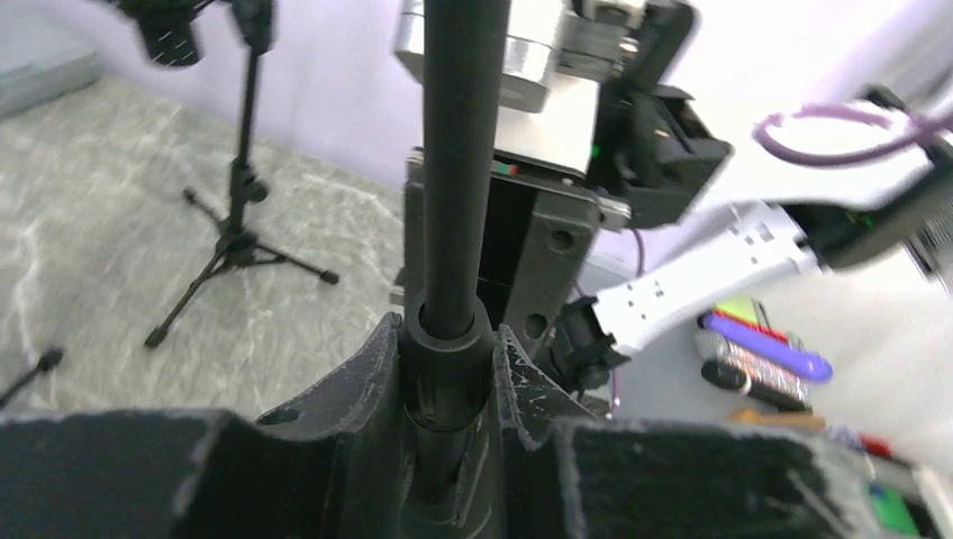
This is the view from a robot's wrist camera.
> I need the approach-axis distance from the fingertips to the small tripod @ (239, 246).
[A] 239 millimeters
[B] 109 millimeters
A
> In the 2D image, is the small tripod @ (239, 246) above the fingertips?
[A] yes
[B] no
A
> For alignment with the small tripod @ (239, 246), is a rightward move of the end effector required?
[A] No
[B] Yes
A
